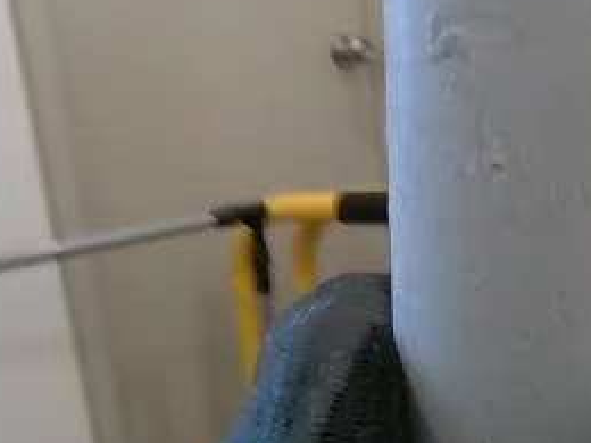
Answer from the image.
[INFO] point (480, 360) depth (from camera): 6.8 centimetres
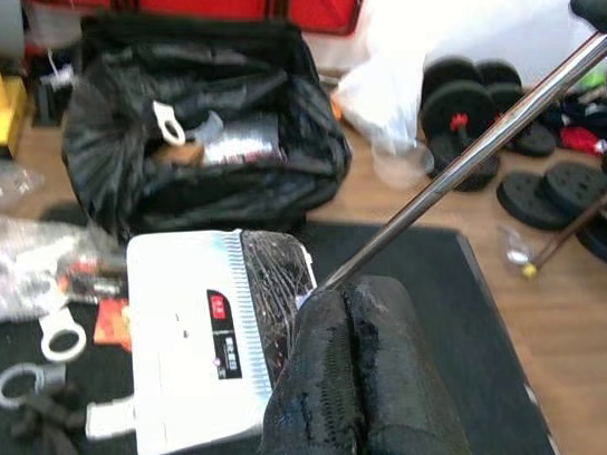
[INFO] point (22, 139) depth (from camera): 111.2 centimetres
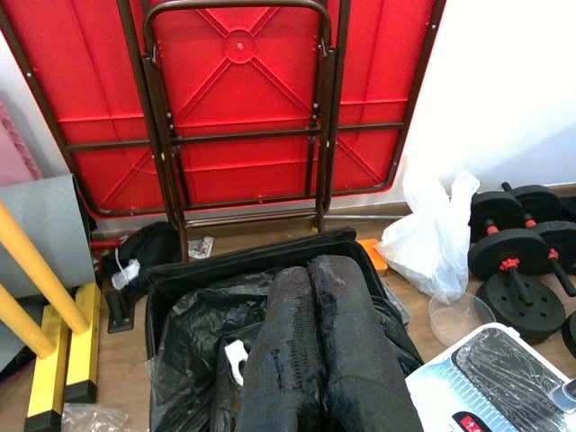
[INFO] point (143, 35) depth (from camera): 68.2 centimetres
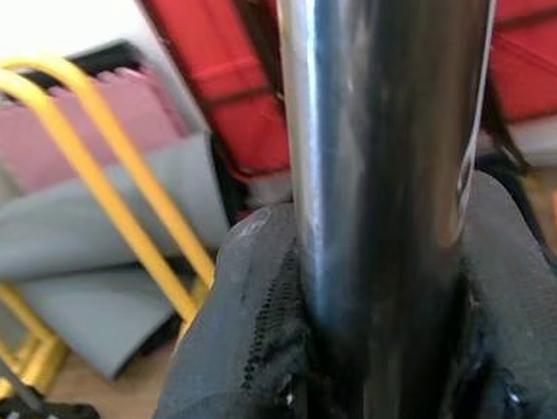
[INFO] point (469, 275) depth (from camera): 6.9 centimetres
